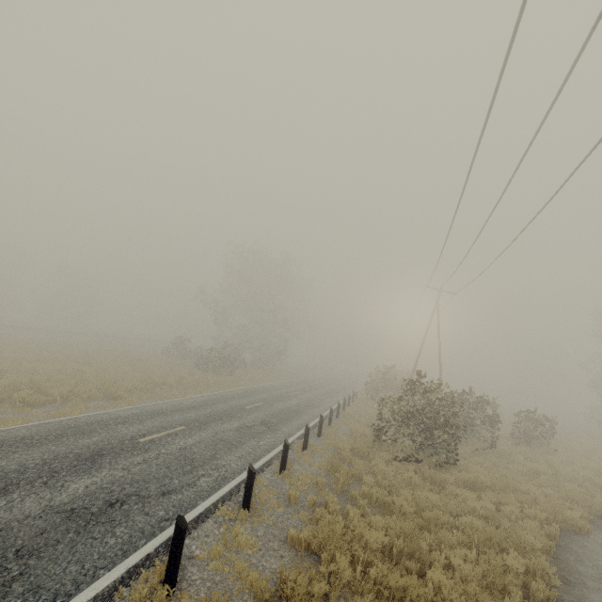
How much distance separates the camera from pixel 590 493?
1198cm

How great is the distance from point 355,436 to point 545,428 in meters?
13.3

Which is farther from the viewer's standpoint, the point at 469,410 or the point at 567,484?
the point at 469,410

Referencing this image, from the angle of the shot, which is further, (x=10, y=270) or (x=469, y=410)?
(x=10, y=270)

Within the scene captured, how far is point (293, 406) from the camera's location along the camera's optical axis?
752 inches

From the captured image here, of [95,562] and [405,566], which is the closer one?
[95,562]

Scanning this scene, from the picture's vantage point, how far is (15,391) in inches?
509

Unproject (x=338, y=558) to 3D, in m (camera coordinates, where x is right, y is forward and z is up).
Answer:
(0.65, 5.26, -4.49)

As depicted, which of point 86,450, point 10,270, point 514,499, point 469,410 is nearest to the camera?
point 86,450

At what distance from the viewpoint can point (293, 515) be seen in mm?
7184

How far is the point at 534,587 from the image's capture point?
6.07m

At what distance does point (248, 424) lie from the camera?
1348 centimetres

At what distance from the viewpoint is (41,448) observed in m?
8.05

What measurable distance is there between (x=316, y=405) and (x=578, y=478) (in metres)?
13.5

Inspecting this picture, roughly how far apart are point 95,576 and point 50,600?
579 mm

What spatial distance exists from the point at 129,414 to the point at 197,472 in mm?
5846

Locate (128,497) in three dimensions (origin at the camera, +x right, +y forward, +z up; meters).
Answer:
(-3.75, 6.55, -4.27)

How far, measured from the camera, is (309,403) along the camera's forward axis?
21156mm

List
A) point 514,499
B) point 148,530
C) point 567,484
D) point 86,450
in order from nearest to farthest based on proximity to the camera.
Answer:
point 148,530 < point 86,450 < point 514,499 < point 567,484
